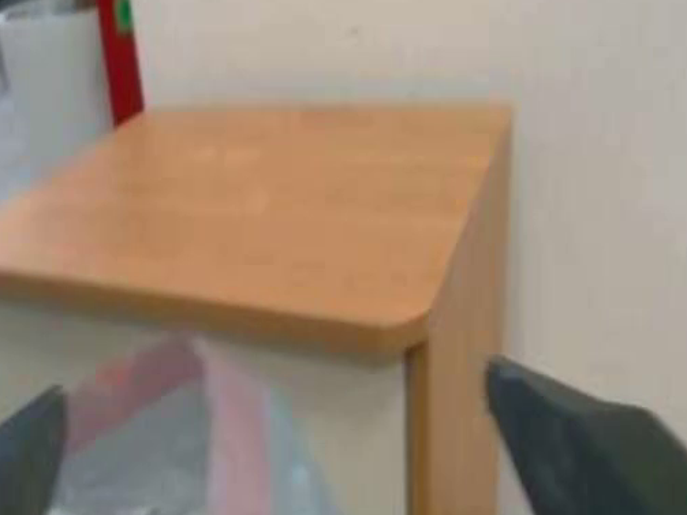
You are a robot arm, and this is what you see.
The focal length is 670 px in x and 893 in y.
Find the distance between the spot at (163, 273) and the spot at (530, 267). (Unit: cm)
44.0 centimetres
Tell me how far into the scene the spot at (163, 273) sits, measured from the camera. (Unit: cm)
44.6 centimetres
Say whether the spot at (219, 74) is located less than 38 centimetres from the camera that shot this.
no
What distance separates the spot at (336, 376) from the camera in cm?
41.4 centimetres
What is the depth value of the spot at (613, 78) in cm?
67.2 centimetres
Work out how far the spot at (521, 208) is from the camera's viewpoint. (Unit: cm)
73.4 centimetres
